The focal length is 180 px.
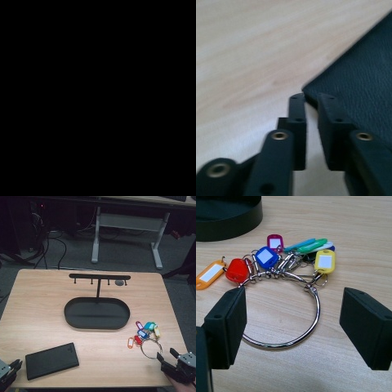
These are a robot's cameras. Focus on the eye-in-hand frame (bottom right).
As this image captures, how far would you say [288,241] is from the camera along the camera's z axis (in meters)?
0.252

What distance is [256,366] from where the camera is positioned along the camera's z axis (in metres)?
0.131

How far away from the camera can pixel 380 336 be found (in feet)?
0.237

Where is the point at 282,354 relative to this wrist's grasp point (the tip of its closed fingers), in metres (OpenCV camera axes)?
(-0.009, 0.041, 0.026)

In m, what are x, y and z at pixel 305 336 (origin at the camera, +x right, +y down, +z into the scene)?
(0.009, 0.035, 0.148)

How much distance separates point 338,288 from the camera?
0.192 metres

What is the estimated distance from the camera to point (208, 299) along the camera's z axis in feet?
0.570

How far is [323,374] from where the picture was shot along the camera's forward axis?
0.131m

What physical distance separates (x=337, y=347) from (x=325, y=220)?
228 millimetres

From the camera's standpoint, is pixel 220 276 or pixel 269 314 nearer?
pixel 269 314

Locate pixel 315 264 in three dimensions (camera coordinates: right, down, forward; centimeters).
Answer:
(2.3, -3.3, 19.8)

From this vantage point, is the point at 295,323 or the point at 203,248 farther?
the point at 203,248

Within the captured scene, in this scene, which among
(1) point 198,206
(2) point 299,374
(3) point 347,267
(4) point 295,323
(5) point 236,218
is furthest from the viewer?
(1) point 198,206

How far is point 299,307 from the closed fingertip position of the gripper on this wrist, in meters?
0.061

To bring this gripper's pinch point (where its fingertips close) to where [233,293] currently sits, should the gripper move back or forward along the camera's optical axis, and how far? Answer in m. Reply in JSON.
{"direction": "back", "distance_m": 0.022}

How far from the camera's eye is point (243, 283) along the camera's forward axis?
0.603ft

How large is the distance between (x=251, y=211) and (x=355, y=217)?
0.176m

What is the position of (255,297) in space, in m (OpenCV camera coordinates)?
(-0.039, 0.004, 0.178)

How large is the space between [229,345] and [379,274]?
0.630 feet

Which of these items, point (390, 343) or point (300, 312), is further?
point (300, 312)

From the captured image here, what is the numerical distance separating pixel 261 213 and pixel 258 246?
0.080 meters

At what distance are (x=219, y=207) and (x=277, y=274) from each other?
22.7 cm

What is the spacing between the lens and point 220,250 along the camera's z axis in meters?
0.232

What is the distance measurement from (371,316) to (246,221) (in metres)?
0.234

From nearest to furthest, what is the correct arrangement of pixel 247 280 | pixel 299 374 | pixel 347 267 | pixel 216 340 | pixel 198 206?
pixel 216 340 → pixel 299 374 → pixel 247 280 → pixel 347 267 → pixel 198 206

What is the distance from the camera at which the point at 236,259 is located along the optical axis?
202mm

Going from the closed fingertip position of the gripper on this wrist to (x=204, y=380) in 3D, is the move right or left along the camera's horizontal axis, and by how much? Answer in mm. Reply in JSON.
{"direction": "left", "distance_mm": 23}
